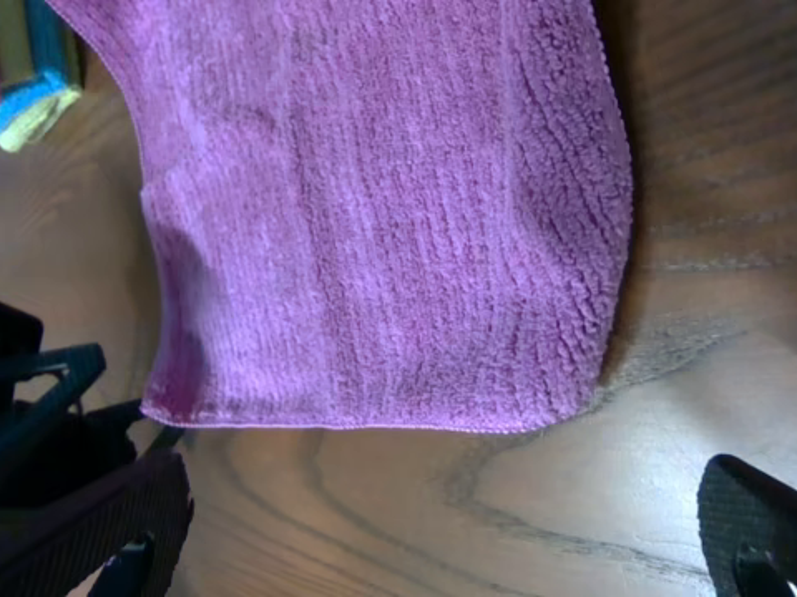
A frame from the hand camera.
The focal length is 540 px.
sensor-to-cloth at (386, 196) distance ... 189 millimeters
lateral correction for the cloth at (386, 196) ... Left
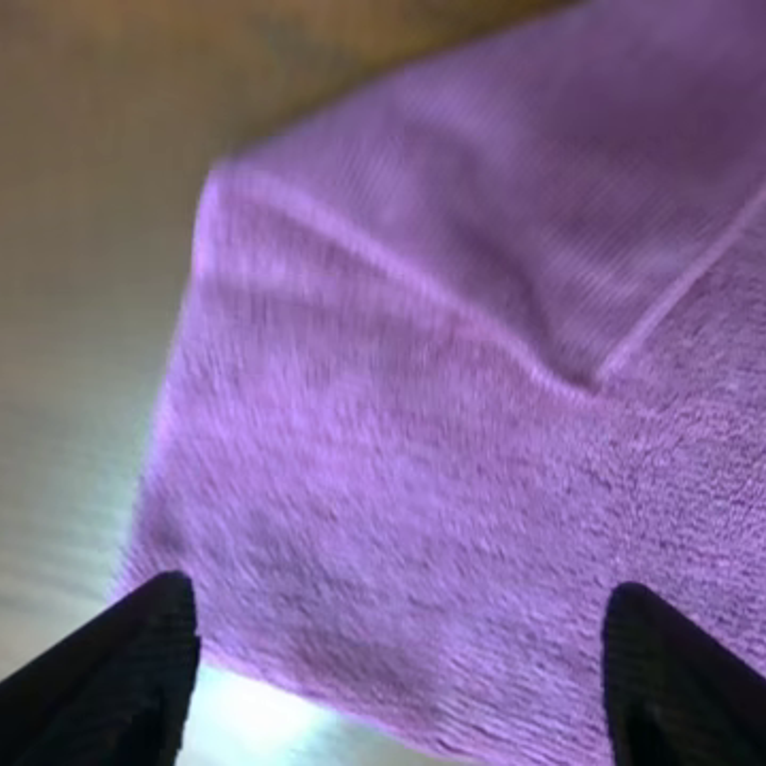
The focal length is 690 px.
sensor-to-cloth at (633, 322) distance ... 203 millimeters
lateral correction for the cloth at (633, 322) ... Right
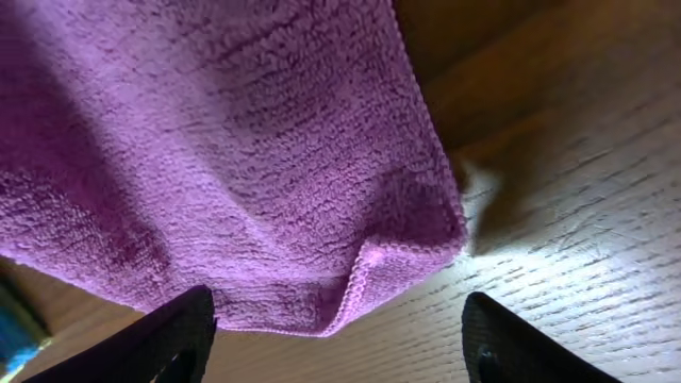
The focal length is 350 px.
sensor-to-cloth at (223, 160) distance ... 112 millimeters
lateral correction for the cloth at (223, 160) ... Left
